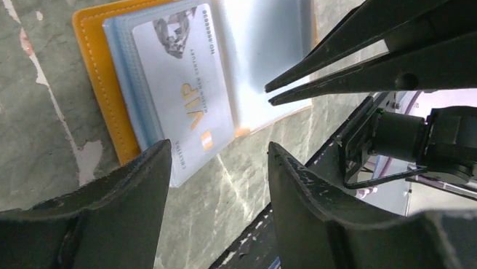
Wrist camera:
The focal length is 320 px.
- claw tip to the pale credit card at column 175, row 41 distance: 5.8 centimeters
- gap fingertips the orange cover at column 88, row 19: 8.0 centimeters
